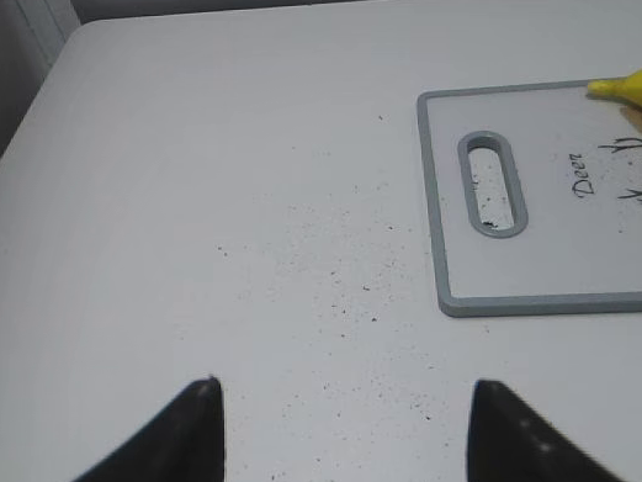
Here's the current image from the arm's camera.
The TCP must translate sideways to align with the board at pixel x=447, y=252, by three inches right.
Depth-wise, along the approach, the board at pixel x=447, y=252 lies in front of the fingers by twelve inches.
